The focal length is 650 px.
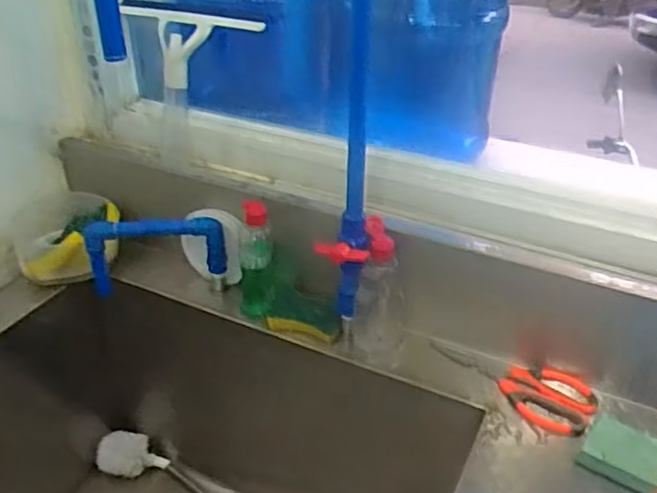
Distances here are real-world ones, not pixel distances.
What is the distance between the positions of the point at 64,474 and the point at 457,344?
697mm

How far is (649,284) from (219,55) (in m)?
0.67

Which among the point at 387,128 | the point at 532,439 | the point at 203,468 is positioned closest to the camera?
the point at 532,439

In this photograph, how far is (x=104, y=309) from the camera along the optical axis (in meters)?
1.02

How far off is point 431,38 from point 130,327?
663 mm

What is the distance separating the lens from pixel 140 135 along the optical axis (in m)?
1.05

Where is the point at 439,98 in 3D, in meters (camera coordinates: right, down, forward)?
(0.170, -0.228, 0.997)

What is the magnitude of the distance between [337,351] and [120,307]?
40.3cm

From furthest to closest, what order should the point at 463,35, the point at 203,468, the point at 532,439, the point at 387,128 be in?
1. the point at 203,468
2. the point at 387,128
3. the point at 463,35
4. the point at 532,439

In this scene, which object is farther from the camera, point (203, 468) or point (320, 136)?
point (203, 468)

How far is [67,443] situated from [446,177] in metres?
0.74

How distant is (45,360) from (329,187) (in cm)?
48.5

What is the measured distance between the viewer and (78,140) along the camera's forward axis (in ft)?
3.24

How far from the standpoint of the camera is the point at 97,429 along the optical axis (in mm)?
1104

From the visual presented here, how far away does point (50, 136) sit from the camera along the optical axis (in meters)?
0.95

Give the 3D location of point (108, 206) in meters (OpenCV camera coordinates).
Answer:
(-0.327, -0.060, 0.964)

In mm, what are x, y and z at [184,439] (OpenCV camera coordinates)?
(-270, 362, 1215)

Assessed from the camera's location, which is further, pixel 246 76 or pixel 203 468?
pixel 203 468

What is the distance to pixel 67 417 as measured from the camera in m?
1.04

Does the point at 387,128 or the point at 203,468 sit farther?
the point at 203,468

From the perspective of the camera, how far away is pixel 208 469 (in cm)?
124.4

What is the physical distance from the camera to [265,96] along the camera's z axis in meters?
1.06

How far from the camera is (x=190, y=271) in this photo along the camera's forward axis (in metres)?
0.98
